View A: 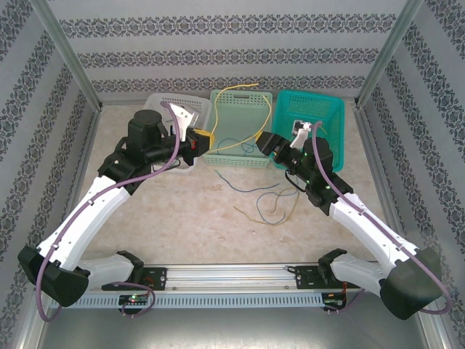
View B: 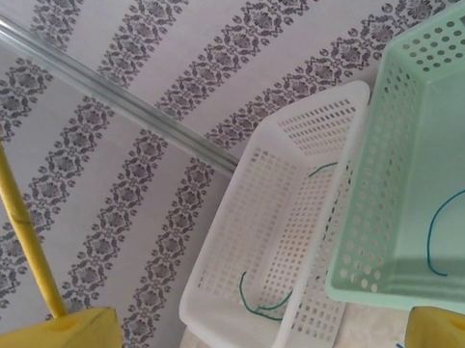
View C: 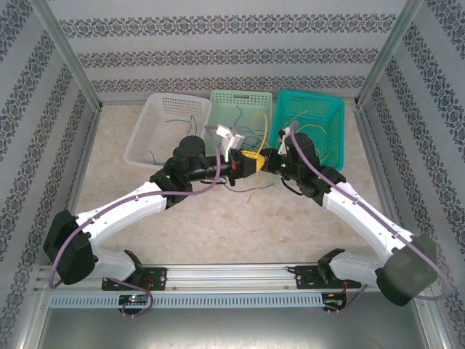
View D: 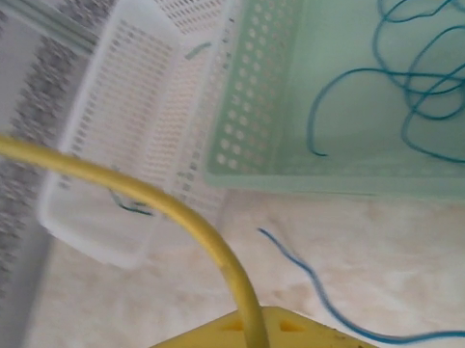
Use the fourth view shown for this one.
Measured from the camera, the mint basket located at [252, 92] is 37.9 cm away.
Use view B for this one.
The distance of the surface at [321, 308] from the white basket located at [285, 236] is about 21.1 cm.
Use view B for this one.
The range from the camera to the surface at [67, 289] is 71.6 cm.
